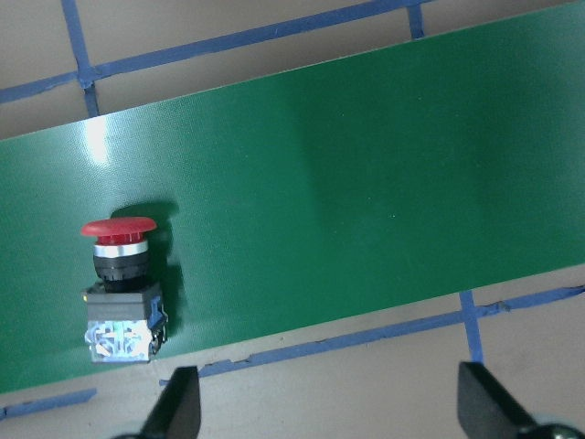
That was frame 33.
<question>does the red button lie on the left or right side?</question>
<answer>Left.</answer>
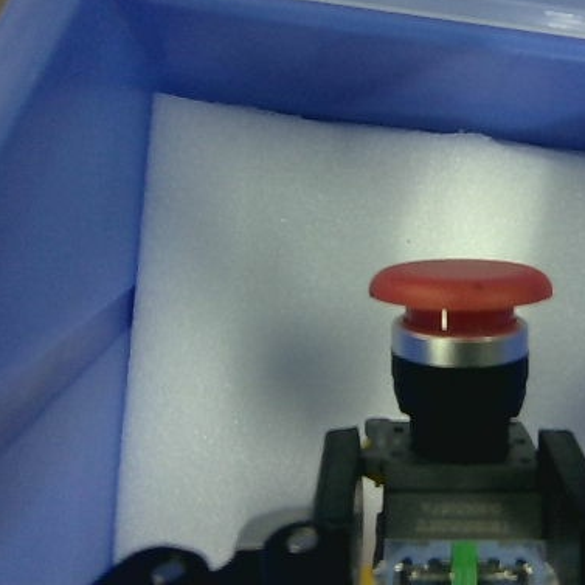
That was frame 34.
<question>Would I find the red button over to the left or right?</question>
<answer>Right.</answer>
